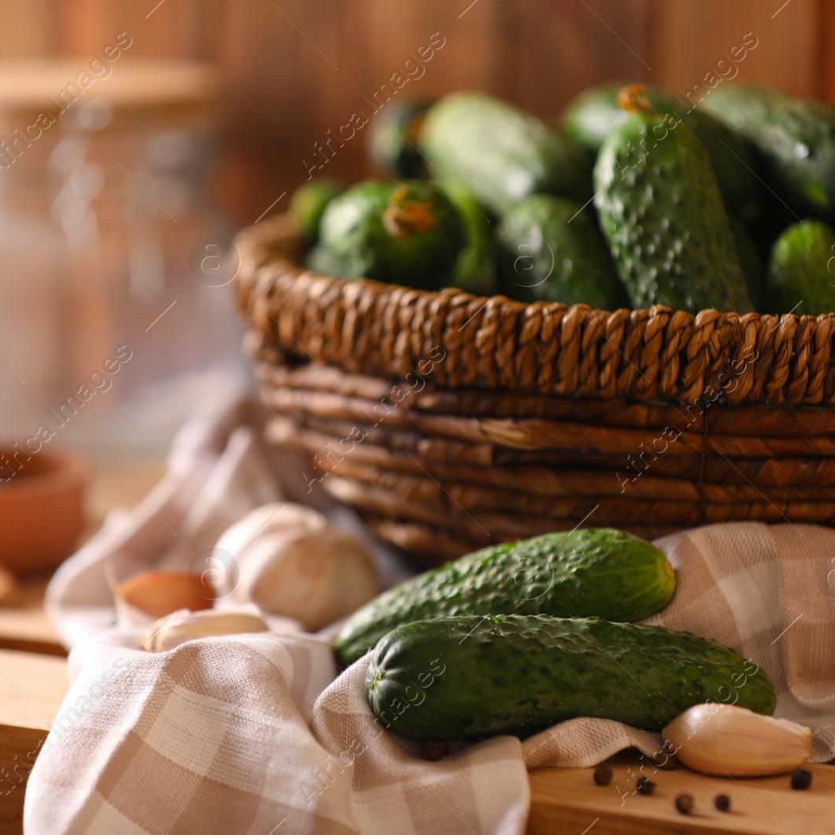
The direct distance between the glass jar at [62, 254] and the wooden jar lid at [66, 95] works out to 6.7 centimeters.
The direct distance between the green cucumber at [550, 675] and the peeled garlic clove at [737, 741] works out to 4.7 centimeters.
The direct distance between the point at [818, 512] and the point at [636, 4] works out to 28.4 centimeters.
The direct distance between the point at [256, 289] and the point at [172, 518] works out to 8.4 centimeters.
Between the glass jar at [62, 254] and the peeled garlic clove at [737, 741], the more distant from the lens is the glass jar.
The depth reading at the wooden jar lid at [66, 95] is 66.1 centimeters.
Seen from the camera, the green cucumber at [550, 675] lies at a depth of 41.1 centimeters.
